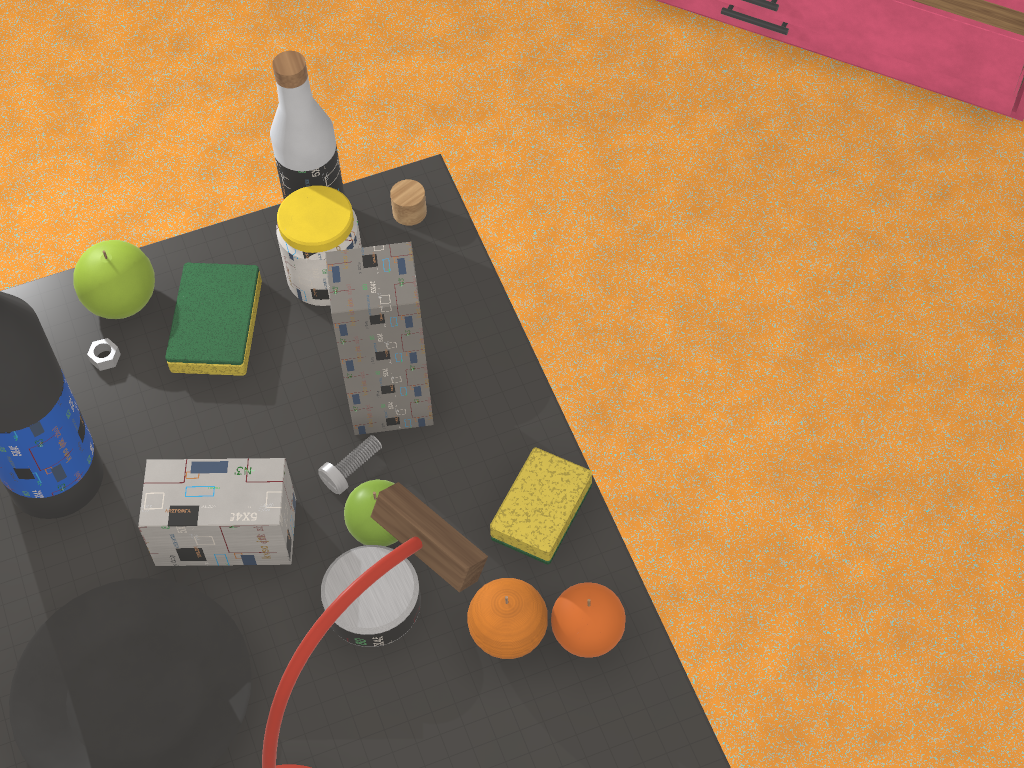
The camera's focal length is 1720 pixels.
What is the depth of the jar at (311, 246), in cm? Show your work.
True size ≈ 7.4 cm
Opposite edges: (281, 253), (359, 237)
Size in pixels = sqrt((359 - 281)^2 + (253 - 237)^2) = 80 px
Distance from the camera = focal length * true size / size in pixels = 1720 * 7.4 / 80 = 159.1 cm
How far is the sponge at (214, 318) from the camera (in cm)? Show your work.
True size ≈ 7.9 cm
Opposite edges: (174, 312), (253, 325)
Size in pixels = sqrt((253 - 174)^2 + (325 - 312)^2) = 80 px
Distance from the camera = focal length * true size / size in pixels = 1720 * 7.9 / 80 = 169.8 cm
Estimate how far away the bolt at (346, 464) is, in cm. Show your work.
True size ≈ 6.5 cm
Opposite edges: (326, 485), (374, 437)
Size in pixels = sqrt((374 - 326)^2 + (485 - 437)^2) = 68 px
Distance from the camera = focal length * true size / size in pixels = 1720 * 6.5 / 68 = 164.4 cm
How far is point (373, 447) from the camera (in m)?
1.578
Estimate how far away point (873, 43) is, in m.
2.557
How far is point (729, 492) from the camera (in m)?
2.340
